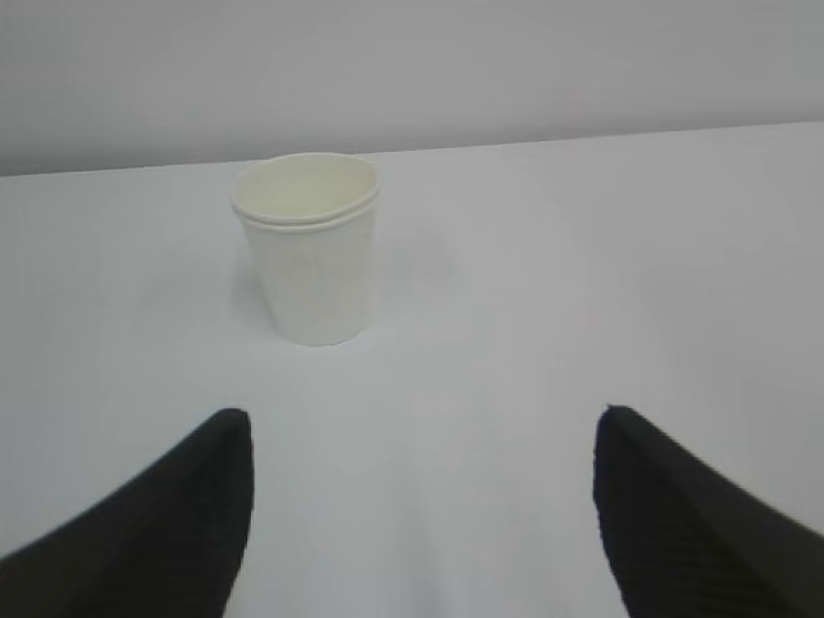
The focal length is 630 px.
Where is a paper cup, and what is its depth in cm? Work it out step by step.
Pixel: (304, 206)
Edge pixels: (305, 153), (305, 344)
Size in the image = 344 - 153 = 191 px
Real size ~ 10.2 cm
Depth = focal length * real size / size in the image = 630 * 10.2 / 191 = 33.6 cm
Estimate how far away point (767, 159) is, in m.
0.526
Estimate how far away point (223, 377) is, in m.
0.321
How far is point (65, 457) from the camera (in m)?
0.280
